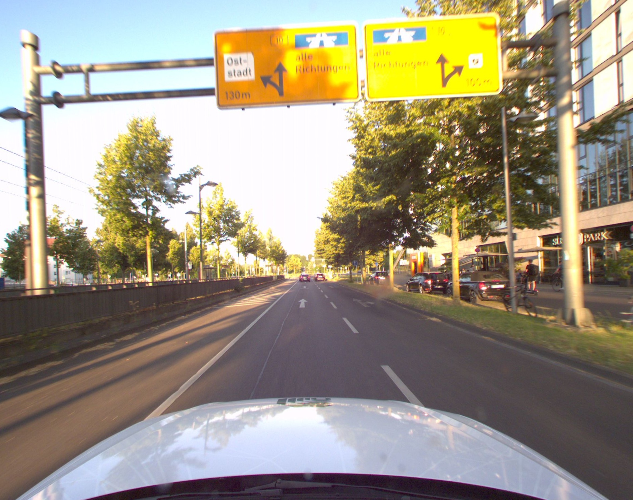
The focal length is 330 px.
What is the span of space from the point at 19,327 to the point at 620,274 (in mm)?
25634

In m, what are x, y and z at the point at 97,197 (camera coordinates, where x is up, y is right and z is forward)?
(1.78, -7.58, 11.16)

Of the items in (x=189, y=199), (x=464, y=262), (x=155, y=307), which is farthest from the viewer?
(x=464, y=262)

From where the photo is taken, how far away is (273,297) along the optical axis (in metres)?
21.8

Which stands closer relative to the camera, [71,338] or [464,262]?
[71,338]

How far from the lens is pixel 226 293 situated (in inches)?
845

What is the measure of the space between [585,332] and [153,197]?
13.1m

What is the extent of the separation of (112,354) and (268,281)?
4026 centimetres

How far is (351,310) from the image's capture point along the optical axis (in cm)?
1418

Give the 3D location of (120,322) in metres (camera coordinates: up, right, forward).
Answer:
(-2.05, -5.62, 9.02)

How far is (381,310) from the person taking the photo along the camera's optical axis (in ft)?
46.1

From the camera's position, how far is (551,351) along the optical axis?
602cm

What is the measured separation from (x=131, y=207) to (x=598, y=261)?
2555 centimetres

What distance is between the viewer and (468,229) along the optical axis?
1592 cm

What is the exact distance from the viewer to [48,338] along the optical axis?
6334mm

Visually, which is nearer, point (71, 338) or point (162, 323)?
point (71, 338)

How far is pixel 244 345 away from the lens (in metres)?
7.14

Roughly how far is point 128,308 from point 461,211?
1256cm

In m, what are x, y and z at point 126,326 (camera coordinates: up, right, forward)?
(-2.22, -5.60, 9.31)

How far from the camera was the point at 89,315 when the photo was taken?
26.2 feet

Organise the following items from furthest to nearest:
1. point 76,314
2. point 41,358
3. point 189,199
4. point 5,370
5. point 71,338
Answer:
point 189,199 → point 76,314 → point 71,338 → point 41,358 → point 5,370

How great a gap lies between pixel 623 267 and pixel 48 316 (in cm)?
2628

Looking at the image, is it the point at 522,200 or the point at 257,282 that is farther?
the point at 257,282
